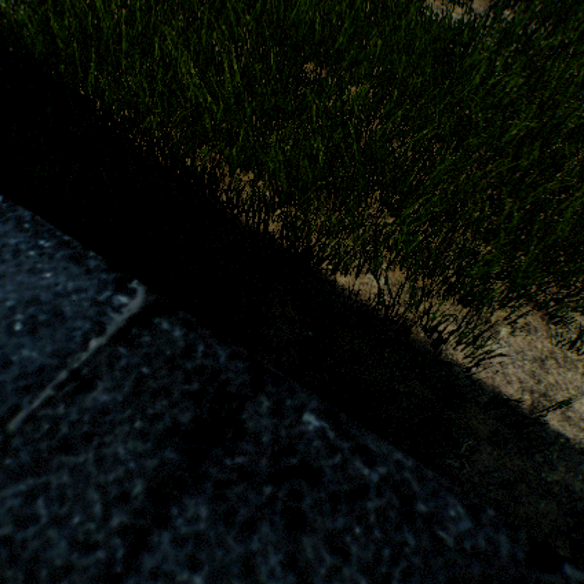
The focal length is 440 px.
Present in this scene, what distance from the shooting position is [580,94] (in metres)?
5.56

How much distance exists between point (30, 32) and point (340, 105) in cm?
293

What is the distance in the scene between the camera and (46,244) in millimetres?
2434

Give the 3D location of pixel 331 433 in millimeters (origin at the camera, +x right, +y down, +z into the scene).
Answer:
(177, 663, 2149)

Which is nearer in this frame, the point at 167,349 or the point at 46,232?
the point at 167,349

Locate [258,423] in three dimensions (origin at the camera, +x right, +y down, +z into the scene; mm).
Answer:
(-167, 615, 2111)

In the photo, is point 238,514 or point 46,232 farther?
point 46,232

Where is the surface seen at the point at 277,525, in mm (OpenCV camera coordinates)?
(-69, 971, 1900)

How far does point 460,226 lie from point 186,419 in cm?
297

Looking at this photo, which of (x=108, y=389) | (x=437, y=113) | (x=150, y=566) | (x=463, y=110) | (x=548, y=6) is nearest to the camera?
(x=150, y=566)

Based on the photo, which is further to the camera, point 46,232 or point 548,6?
point 548,6

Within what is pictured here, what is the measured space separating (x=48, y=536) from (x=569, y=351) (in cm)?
355

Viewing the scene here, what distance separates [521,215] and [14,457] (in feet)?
13.3

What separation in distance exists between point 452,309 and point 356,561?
7.06 feet

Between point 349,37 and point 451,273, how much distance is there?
3.65 meters

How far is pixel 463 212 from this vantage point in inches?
153

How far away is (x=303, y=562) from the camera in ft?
6.06

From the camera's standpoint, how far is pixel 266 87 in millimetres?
4255

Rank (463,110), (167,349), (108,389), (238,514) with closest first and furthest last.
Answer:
(238,514)
(108,389)
(167,349)
(463,110)

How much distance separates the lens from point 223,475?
1962mm

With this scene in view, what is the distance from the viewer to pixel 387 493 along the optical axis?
205 centimetres

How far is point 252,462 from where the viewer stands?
201 centimetres

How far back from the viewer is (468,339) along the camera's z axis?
3186mm
